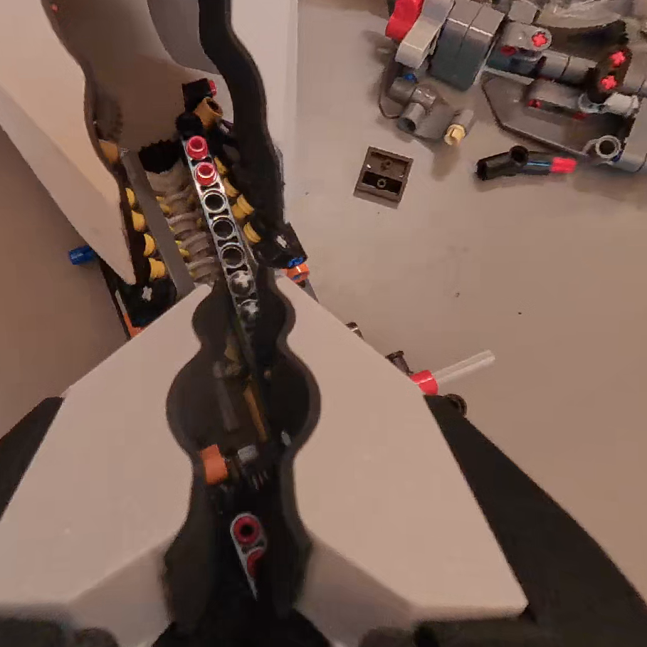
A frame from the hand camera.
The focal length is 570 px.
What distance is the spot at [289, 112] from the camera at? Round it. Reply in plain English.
It's roughly 0.15 m from the lens.
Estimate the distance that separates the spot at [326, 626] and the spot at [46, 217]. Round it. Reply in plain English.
Somewhere around 0.16 m.
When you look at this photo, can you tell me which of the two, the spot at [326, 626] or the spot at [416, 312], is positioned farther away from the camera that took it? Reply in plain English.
The spot at [416, 312] is deeper.
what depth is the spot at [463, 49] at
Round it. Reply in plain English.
That's 0.20 m.
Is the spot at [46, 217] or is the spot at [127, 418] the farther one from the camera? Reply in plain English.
The spot at [46, 217].
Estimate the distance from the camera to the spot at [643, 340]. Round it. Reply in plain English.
The depth is 0.20 m.
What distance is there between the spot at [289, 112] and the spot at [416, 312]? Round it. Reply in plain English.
About 0.08 m apart.
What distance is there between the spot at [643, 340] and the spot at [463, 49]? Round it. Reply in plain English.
Best guess: 0.11 m.
